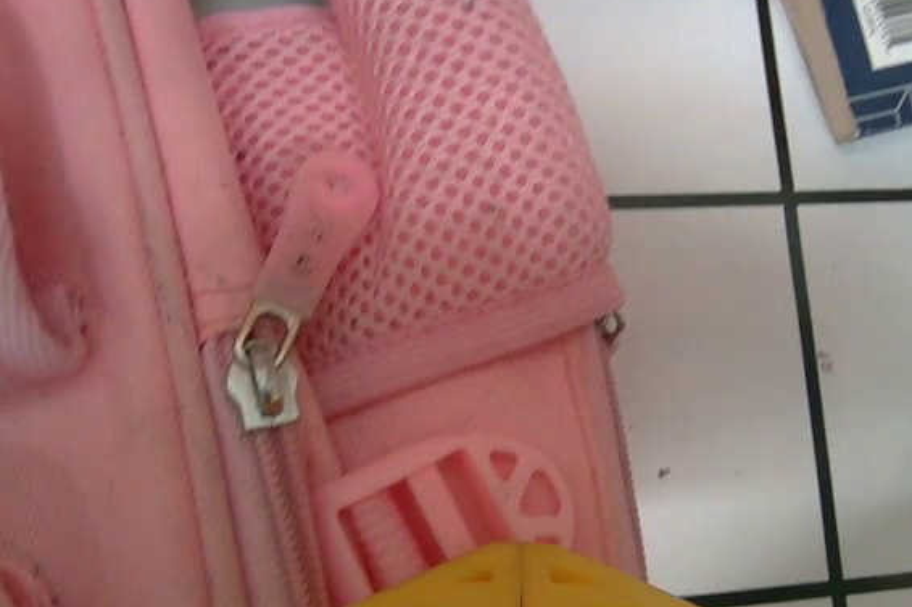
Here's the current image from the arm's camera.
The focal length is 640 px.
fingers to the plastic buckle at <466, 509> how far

1.3 centimetres

